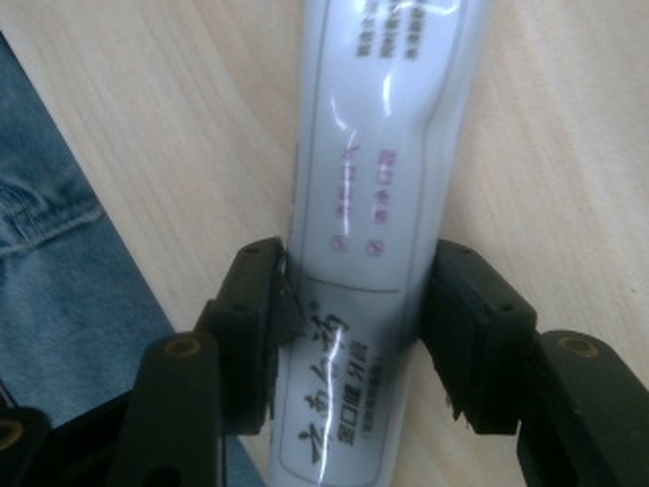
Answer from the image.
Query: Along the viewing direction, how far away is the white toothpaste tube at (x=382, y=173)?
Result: Its depth is about 7.9 cm.
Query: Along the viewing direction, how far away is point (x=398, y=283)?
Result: Its depth is about 8.5 cm.
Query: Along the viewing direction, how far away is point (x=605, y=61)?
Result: Its depth is about 9.1 cm.
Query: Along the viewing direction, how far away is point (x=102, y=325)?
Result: Its depth is about 18.4 cm.
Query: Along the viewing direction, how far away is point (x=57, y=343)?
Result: Its depth is about 18.1 cm.
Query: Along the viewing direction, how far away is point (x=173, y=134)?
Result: Its depth is about 10.8 cm.
